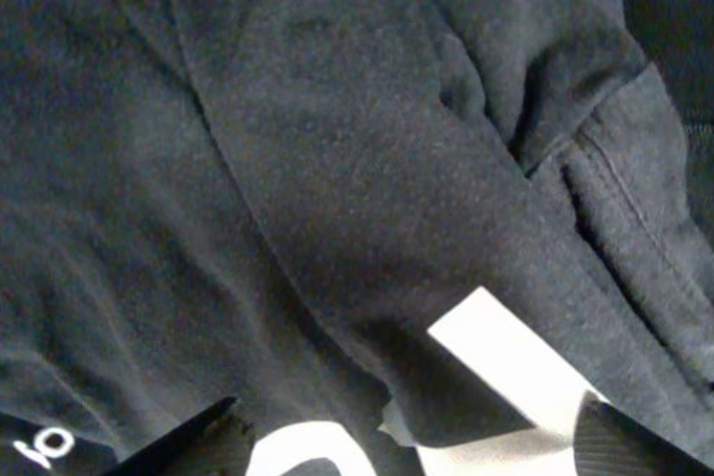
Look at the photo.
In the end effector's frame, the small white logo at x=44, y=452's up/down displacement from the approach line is 3.4 cm down.
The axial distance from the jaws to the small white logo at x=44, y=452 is 2.2 cm.
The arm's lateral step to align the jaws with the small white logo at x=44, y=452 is 10.4 cm left.
